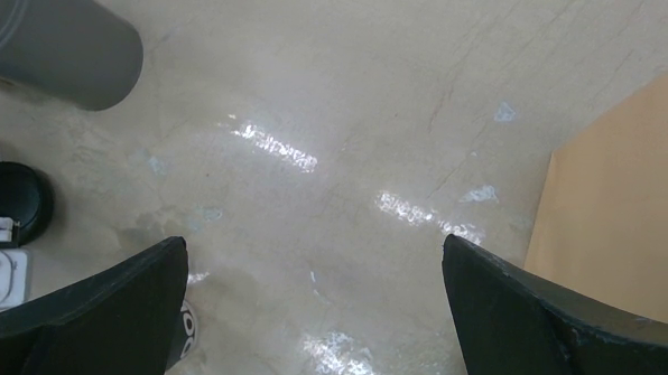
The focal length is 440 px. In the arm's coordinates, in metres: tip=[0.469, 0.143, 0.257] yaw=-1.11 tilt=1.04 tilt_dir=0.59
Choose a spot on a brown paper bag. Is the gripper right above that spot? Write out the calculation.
Brown paper bag: at (599, 241)
Where the gripper would land: (379, 253)
Gap right in the image ≈ 0.123 m
Gap up in the image ≈ 0.004 m
Image right, in the arm's axes = (cos(yaw), sin(yaw)) = (cos(-1.11), sin(-1.11)) = (0.445, -0.896)
Image up, in the arm's axes = (-sin(yaw), cos(yaw)) = (0.896, 0.445)
Move = gap right × image right + gap up × image up = 0.123 × (0.445, -0.896) + 0.004 × (0.896, 0.445) = (0.058, -0.108) m
New position = tip + move = (0.469, 0.143) + (0.058, -0.108) = (0.527, 0.035) m
Length of the move = √(0.058² + (-0.108)²) = 0.123 m
Lined up (within 0.02 m)? 0.123 ≥ 0.02, so no
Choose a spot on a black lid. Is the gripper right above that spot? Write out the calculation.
Black lid: at (7, 188)
Where the gripper would land: (379, 253)
Gap right in the image ≈ -0.385 m
Gap up in the image ≈ 0.070 m
Image right, in the arm's axes = (cos(yaw), sin(yaw)) = (cos(-1.11), sin(-1.11)) = (0.445, -0.896)
Image up, in the arm's axes = (-sin(yaw), cos(yaw)) = (0.896, 0.445)
Move = gap right × image right + gap up × image up = -0.385 × (0.445, -0.896) + 0.070 × (0.896, 0.445) = (-0.109, 0.376) m
New position = tip + move = (0.469, 0.143) + (-0.109, 0.376) = (0.360, 0.519) m
Length of the move = √((-0.109)² + 0.376²) = 0.391 m
Lined up (within 0.02 m)? 0.391 ≥ 0.02, so no
